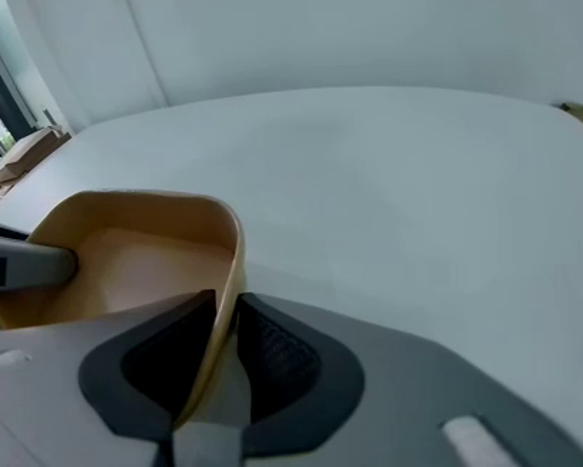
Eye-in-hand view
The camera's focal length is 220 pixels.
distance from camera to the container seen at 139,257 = 0.13 m
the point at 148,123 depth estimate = 0.31 m
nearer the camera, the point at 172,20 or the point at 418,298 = the point at 418,298
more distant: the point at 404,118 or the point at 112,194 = the point at 404,118
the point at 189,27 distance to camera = 0.26 m
